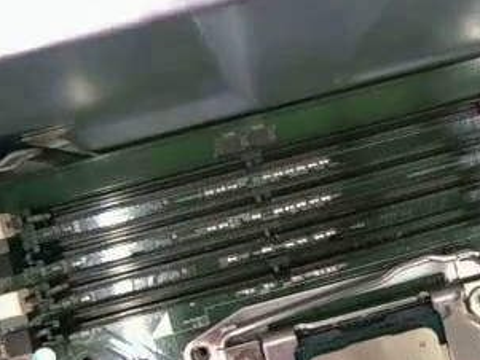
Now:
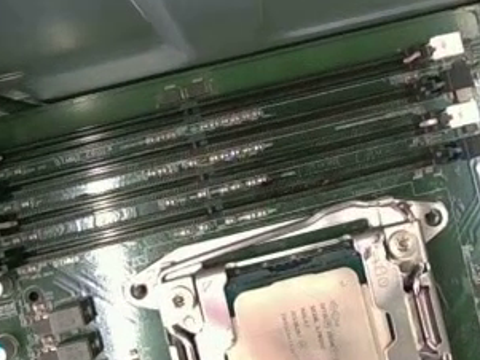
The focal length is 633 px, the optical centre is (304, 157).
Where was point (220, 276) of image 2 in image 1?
[289, 338]
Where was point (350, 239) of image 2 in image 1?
[427, 296]
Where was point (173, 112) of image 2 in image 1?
[233, 163]
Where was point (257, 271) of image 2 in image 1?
[328, 332]
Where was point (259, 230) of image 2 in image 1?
[328, 287]
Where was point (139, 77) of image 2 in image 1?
[196, 124]
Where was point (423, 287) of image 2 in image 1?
out of view
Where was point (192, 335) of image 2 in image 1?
out of view
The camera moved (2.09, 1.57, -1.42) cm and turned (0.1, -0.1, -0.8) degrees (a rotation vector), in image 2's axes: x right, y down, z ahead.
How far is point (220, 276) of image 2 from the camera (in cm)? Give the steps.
Same point in image 1: (289, 338)
Lens distortion: small
Corrected for the turn = (289, 338) rotated by (-0.1, 0.1, 0.8) degrees = (288, 339)
Disparity in x = 288 - 220 = 68 px
Pixels from centre = 288 - 304 = -16 px
Depth = (focal length * move right - pixels from centre * move ahead) / disparity = (633 * 2.09 - (-16) * (-1.42)) / 68 = (1322.97 - 22.72) / 68 = 1300.25 / 68 = 19.1 cm
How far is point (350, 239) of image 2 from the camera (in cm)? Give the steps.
Same point in image 1: (427, 296)
Lens distortion: small
Corrected for the turn = (427, 296) rotated by (-0.1, 0.1, 0.8) degrees = (426, 299)
Disparity in x = 426 - 350 = 76 px
Pixels from centre = 426 - 304 = 122 px
Depth = (focal length * move right - pixels from centre * move ahead) / disparity = (633 * 2.09 - 122 * (-1.42)) / 76 = (1322.97 - (-173.24)) / 76 = 1496.21 / 76 = 19.7 cm
